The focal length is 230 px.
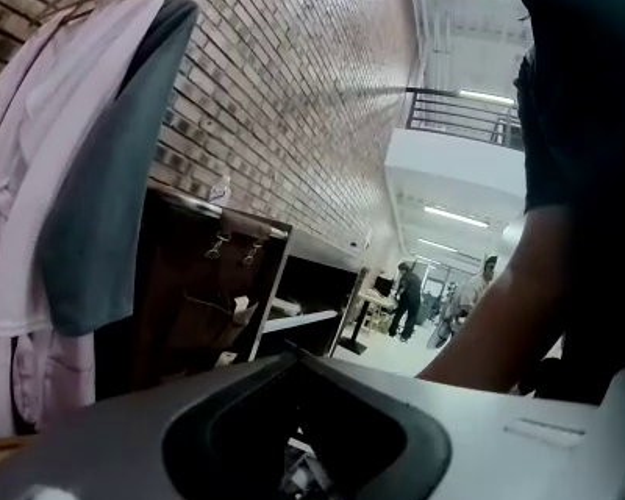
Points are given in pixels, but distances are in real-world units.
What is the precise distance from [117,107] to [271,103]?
0.95 metres

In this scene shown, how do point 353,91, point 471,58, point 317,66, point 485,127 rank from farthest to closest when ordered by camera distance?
point 471,58
point 485,127
point 353,91
point 317,66

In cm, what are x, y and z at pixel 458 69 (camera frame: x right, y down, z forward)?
(282.6, -338.0, 344.4)

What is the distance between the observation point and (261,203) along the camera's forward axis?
117.9 centimetres

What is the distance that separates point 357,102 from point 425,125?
1910mm

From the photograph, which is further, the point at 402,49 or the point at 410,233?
the point at 410,233

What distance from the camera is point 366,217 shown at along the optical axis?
3.07 m

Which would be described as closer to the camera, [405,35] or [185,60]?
[185,60]

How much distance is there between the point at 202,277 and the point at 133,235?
0.20m

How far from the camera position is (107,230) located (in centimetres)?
23.1

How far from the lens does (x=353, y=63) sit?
1544mm

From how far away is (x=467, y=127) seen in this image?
2783 mm

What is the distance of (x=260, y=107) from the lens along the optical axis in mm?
944

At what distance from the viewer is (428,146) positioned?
2785 mm

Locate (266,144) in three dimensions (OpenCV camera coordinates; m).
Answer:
(-0.219, -0.512, 1.067)

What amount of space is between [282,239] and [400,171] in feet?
9.56

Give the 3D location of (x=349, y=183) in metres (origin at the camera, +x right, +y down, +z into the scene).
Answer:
(0.347, -0.620, 2.152)

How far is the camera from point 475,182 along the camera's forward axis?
2.52 m

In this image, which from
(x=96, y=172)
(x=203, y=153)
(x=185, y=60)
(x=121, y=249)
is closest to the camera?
(x=96, y=172)

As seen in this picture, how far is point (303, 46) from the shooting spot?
103.1 centimetres

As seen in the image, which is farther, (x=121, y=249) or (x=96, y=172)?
(x=121, y=249)

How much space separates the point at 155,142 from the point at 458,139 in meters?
3.42

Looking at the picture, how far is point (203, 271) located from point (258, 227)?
0.15 m
